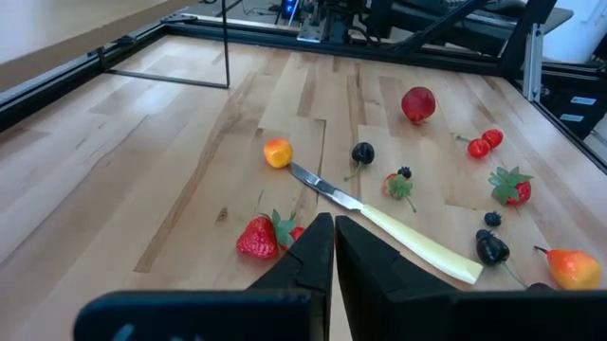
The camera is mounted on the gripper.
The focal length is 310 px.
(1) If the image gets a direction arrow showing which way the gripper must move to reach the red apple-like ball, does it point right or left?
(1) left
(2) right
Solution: (2) right
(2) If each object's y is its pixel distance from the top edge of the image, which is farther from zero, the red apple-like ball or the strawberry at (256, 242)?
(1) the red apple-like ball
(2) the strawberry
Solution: (2) the strawberry
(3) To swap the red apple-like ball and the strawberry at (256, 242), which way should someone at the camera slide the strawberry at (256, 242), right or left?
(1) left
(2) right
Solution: (2) right
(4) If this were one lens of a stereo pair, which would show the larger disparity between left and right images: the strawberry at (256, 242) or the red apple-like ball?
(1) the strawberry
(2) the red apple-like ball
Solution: (1) the strawberry
